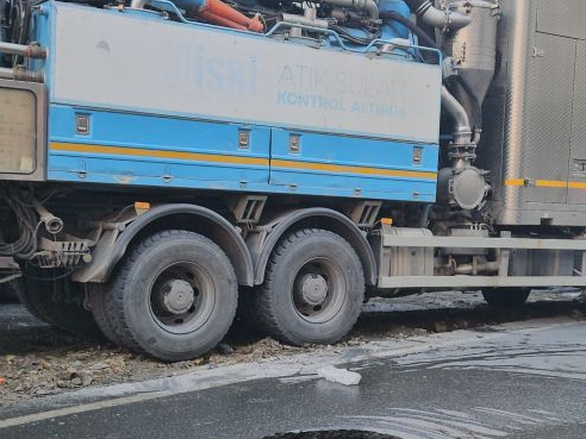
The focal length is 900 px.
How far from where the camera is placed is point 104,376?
641 centimetres

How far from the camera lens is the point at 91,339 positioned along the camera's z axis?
7762 millimetres

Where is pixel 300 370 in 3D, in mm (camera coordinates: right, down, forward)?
(61, 1145, 6723)

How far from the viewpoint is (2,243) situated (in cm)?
656

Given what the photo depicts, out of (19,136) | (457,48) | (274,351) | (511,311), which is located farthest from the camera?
(511,311)

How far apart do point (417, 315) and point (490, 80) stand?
110 inches

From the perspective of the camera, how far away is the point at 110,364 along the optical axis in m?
6.72

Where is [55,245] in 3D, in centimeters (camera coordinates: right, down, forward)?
(-171, 20, 657)

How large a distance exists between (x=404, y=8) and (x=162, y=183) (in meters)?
3.42

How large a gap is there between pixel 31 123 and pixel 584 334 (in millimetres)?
5791

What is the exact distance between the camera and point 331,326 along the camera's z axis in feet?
25.8

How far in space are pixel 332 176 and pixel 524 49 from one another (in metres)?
2.71

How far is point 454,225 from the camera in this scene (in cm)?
915

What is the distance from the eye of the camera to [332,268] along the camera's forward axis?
26.1ft

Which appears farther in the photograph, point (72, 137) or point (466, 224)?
point (466, 224)

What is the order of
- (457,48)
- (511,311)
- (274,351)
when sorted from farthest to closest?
(511,311)
(457,48)
(274,351)

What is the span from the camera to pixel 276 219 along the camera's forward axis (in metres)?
7.58

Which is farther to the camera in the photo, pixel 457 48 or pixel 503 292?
pixel 503 292

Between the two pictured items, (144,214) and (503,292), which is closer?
(144,214)

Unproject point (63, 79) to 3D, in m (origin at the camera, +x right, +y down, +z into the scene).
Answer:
(-1.57, -0.96, 6.32)

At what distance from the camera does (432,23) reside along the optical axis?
28.6 feet

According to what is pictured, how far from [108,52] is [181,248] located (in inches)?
60.3

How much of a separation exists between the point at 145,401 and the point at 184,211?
1761mm
